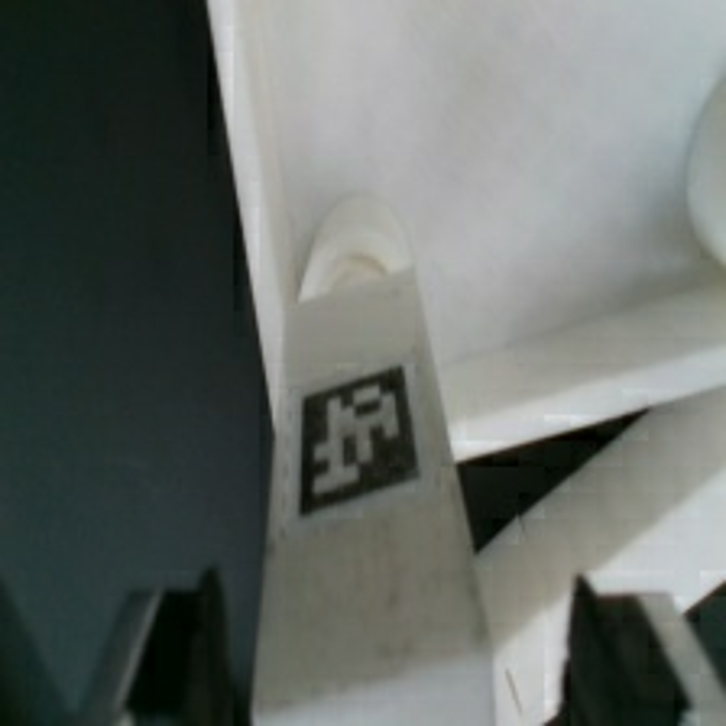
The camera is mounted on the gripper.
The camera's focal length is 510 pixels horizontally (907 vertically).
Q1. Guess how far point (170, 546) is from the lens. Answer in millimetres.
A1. 183 millimetres.

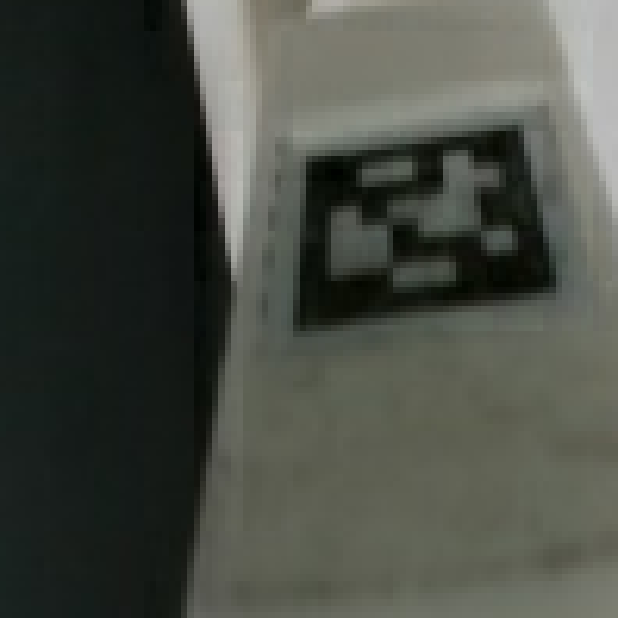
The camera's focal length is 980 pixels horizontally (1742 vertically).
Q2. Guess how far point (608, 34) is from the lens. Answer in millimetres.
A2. 133 millimetres.

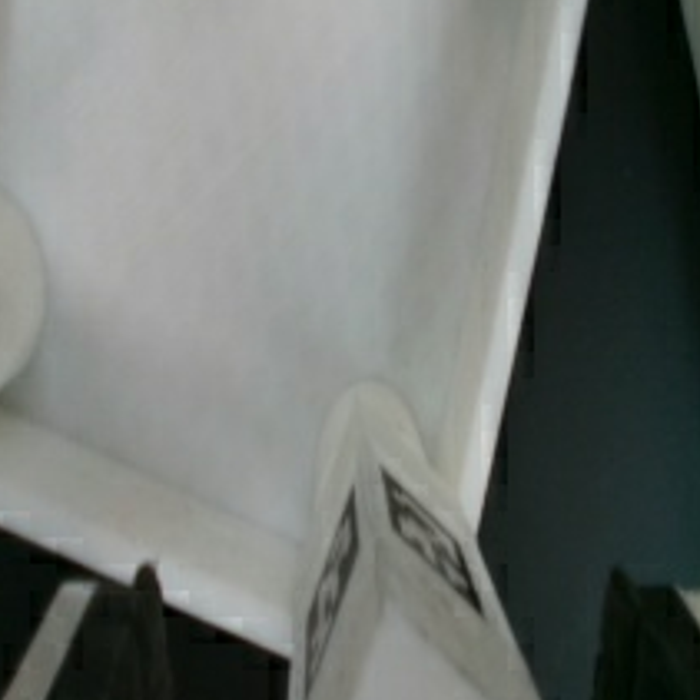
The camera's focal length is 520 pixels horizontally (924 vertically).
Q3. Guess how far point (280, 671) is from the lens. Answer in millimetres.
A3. 171 millimetres.

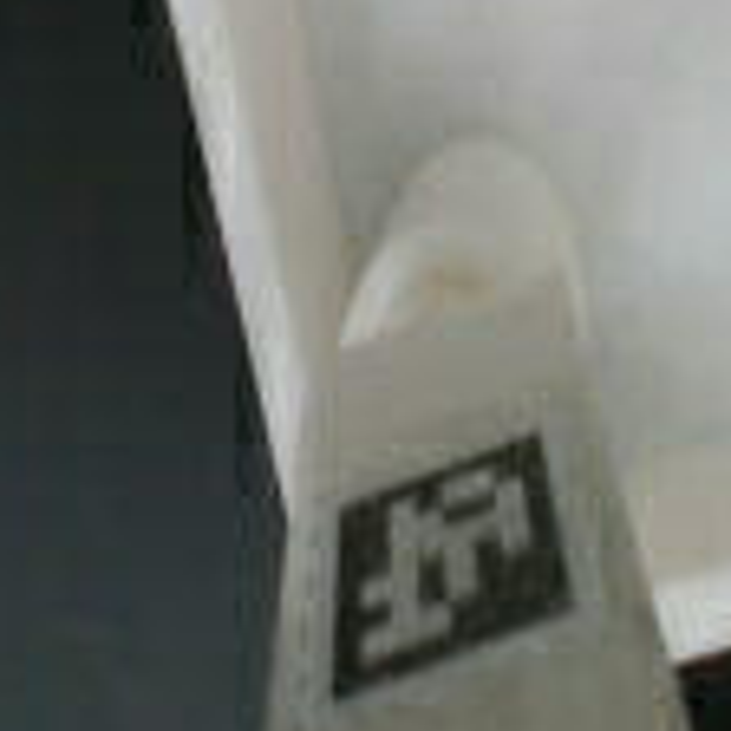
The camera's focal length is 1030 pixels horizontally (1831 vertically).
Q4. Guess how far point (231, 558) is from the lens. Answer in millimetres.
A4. 190 millimetres.

